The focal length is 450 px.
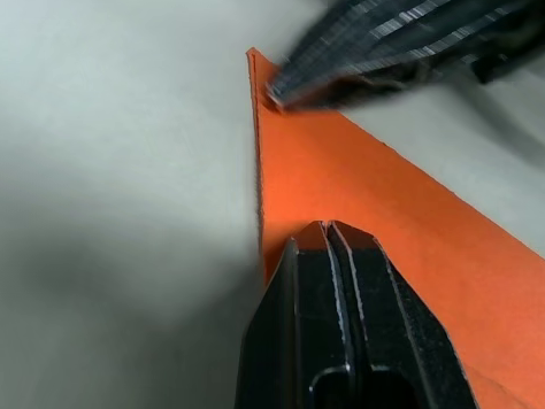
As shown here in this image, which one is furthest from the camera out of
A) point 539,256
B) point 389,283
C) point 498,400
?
point 539,256

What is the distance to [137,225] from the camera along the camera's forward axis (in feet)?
0.31

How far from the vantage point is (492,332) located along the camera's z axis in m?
0.10

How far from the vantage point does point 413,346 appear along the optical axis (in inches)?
2.39

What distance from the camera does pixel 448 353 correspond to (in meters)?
0.06

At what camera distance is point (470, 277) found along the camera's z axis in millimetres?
103

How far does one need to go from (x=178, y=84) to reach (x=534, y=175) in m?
0.10

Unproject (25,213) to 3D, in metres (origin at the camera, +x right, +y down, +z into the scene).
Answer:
(-0.048, 0.002, 0.090)

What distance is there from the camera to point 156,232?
0.09 m

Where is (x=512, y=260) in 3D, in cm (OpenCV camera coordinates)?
(5.9, 1.4, 10.9)

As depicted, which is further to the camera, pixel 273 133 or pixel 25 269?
pixel 273 133

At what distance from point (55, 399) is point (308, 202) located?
6.2 centimetres

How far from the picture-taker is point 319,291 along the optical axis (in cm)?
6.8

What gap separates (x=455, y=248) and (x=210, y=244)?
58mm

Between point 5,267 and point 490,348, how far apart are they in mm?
99

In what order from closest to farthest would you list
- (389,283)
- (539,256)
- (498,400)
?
(389,283) < (498,400) < (539,256)

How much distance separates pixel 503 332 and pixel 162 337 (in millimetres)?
73

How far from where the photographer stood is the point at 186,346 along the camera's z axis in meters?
0.08

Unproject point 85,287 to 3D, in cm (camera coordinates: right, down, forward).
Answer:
(-3.5, 1.6, 8.6)

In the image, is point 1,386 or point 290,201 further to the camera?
point 290,201

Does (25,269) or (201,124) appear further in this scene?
(201,124)

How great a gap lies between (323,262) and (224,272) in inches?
1.06

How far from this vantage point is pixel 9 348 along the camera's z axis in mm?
79
